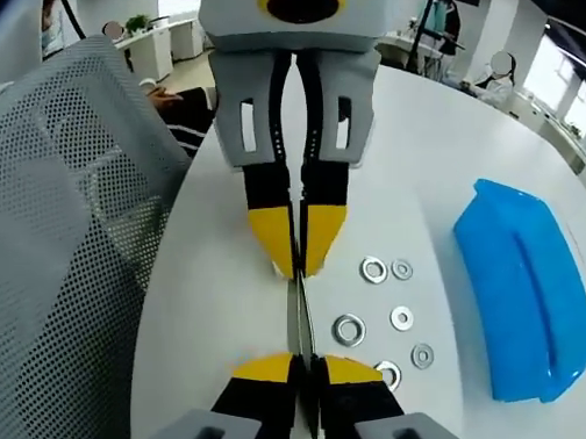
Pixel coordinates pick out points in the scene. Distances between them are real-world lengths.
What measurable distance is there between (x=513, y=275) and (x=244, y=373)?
0.164 m

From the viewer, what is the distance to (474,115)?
0.413 m

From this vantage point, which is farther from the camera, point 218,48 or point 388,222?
point 388,222

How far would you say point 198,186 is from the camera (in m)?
0.192

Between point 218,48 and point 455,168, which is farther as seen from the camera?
point 455,168

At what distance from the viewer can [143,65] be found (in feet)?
7.290

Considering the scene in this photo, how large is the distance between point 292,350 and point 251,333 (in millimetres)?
24

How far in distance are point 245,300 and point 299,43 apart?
13.7 centimetres

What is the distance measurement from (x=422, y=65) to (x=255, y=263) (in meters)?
2.314

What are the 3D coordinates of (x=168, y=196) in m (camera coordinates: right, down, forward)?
(-0.115, -0.023, 0.206)

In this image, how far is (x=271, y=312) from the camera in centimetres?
13.2

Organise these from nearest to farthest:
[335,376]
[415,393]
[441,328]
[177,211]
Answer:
[335,376] < [415,393] < [441,328] < [177,211]

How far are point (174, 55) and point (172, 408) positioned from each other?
429.6 centimetres

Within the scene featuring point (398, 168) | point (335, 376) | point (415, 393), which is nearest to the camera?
point (335, 376)

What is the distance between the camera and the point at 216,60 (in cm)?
9.6

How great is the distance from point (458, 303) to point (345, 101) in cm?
15.2

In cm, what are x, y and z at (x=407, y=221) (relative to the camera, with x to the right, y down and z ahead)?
(9.2, 0.0, 18.3)

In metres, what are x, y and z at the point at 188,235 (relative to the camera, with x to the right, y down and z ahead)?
(-0.073, 0.010, 0.162)

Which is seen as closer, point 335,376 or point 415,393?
point 335,376

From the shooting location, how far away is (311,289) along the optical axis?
0.467 feet

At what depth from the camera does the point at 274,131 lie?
115mm

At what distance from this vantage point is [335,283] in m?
0.146

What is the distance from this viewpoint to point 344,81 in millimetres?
103
